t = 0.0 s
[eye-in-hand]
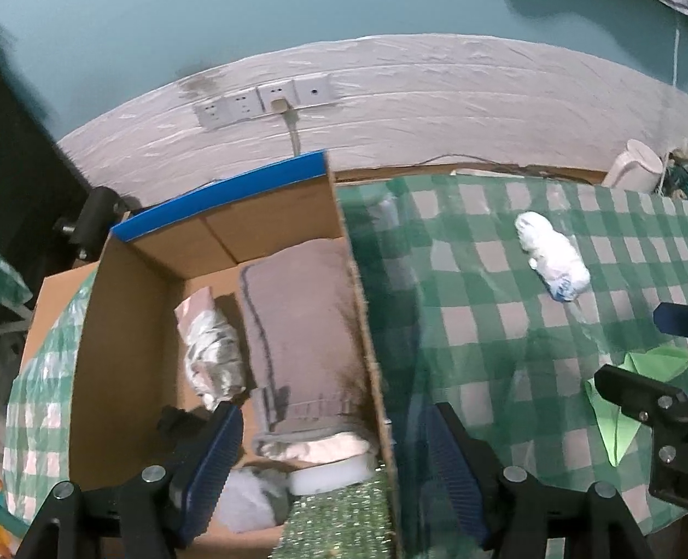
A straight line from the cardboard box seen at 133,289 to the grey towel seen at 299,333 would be 0.182m long.
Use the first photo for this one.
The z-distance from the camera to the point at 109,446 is 0.196m.
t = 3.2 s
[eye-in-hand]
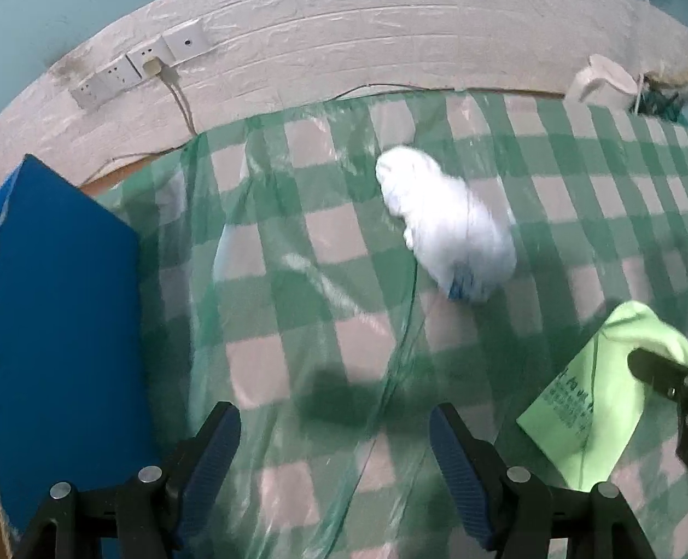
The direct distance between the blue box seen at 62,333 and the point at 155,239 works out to 0.098m.
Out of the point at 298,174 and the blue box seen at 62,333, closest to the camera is the blue box seen at 62,333.
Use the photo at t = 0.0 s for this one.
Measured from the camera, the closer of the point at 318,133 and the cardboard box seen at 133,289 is the cardboard box seen at 133,289.
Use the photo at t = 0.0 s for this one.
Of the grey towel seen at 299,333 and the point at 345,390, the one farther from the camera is the grey towel seen at 299,333.
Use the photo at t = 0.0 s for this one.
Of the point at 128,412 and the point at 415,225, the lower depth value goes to the point at 128,412.
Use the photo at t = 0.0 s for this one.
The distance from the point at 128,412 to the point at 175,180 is 0.835m.
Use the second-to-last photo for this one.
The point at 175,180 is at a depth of 0.887m.
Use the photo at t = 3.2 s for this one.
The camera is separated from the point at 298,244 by 0.190m.
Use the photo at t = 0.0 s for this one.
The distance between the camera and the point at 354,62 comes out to 0.613m.
